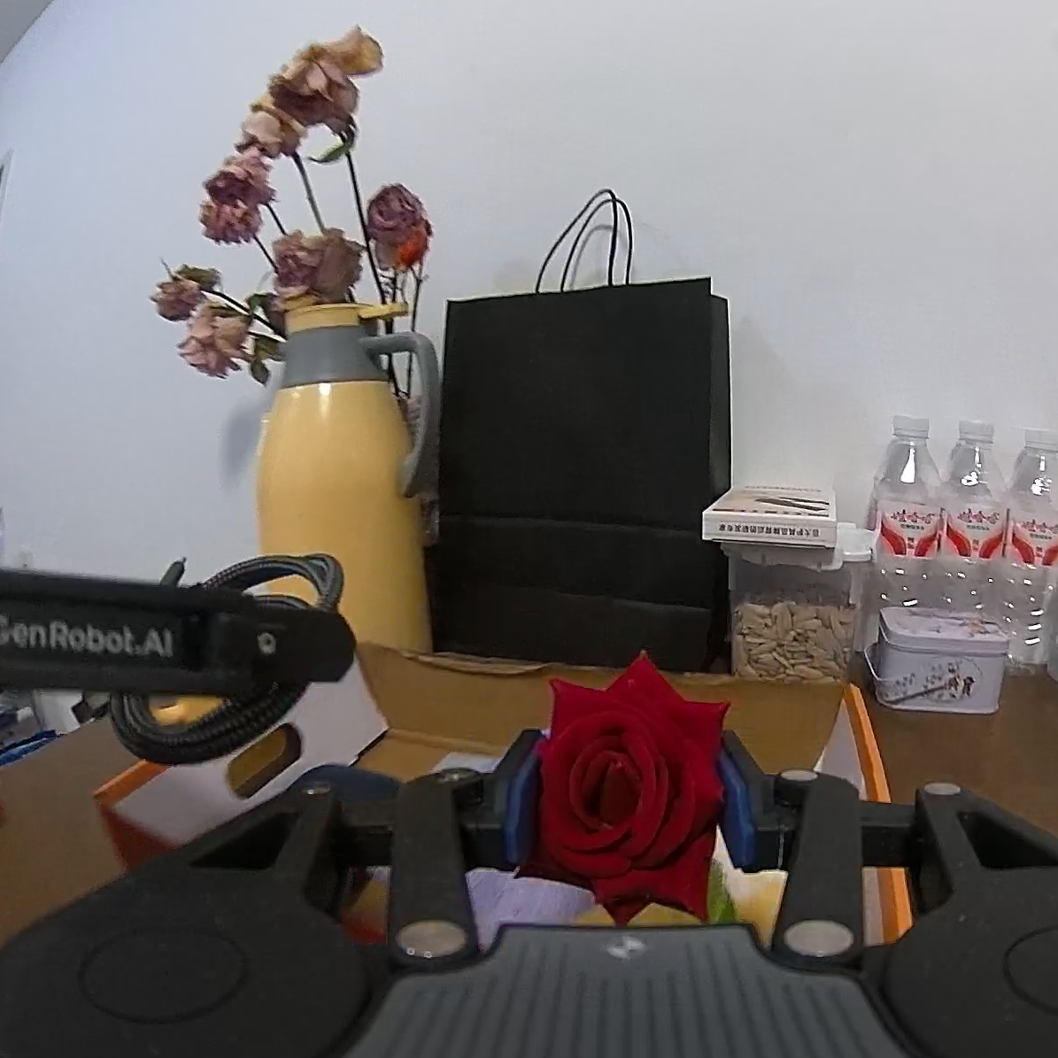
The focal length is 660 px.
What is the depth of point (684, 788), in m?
0.11
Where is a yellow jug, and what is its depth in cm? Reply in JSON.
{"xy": [343, 476], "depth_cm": 45.2}
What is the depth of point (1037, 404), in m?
0.51
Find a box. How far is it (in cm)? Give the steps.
Position in the image: (796, 600)
Edge pixels: (732, 610), (861, 600)
Size in pixels = √((861 − 732)² + (610 − 600)²) = 129 px
Actual size ≈ 10.4 cm
Depth = focal length × actual size ÷ size in pixels = 660 × 10.4 ÷ 129 = 53.2 cm
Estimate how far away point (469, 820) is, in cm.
9.3
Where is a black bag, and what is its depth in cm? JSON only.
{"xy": [584, 416], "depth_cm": 53.2}
